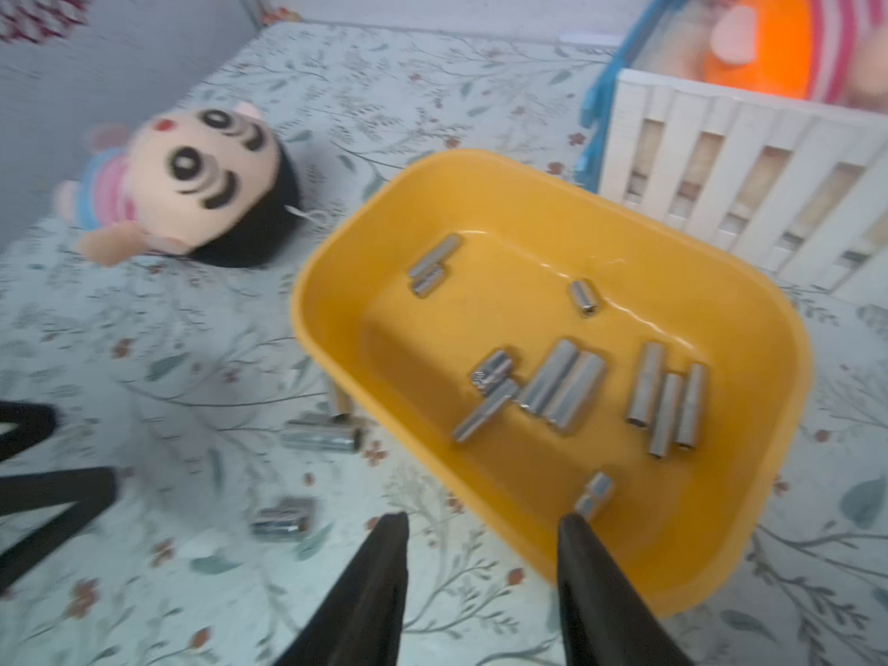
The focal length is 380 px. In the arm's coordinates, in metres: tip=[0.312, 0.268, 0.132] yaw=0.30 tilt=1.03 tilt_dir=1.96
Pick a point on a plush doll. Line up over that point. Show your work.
Plush doll: pixel (195, 191)
Where the gripper would land: (502, 550)
Gap right in the image ≈ -0.200 m
Gap up in the image ≈ 0.195 m
Image right, in the arm's axes = (cos(yaw), sin(yaw)) = (cos(0.30), sin(0.30)) = (0.955, 0.296)
Image up, in the arm's axes = (-sin(yaw), cos(yaw)) = (-0.296, 0.955)
Move = gap right × image right + gap up × image up = -0.200 × (0.955, 0.296) + 0.195 × (-0.296, 0.955) = (-0.249, 0.127) m
Target = tip + move = (0.312, 0.268) + (-0.249, 0.127) = (0.063, 0.395) m
Length of the move = √((-0.249)² + 0.127²) = 0.280 m
Already lined up (within 0.02 m)? 0.280 ≥ 0.02, so no
